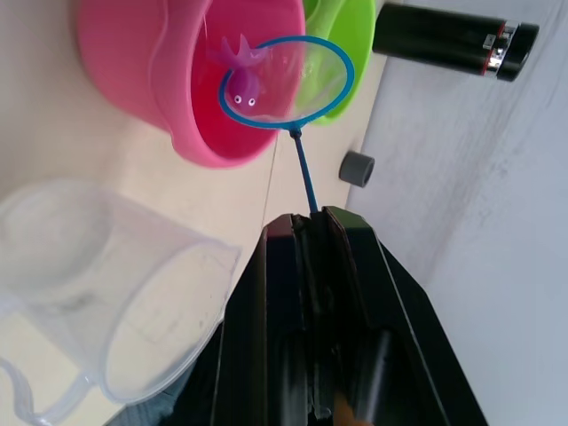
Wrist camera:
Depth check: is the spot at column 462, row 253 in front of the spot at column 209, row 160 from the camera's point of view?
A) No
B) Yes
A

How far away from the viewer does the magenta fish at column 241, row 84 sit?
A) 194 mm
B) 344 mm
A

Farther one, the spot at column 416, row 107 or the spot at column 161, row 41?
A) the spot at column 416, row 107
B) the spot at column 161, row 41
A

For my depth test, please say which of the spot at column 178, row 107 and the spot at column 553, row 72 is the farther object.
A) the spot at column 178, row 107
B) the spot at column 553, row 72
B

Tell me if the spot at column 522, row 193 is beyond 1000 mm from the camera.
A) No
B) Yes
A

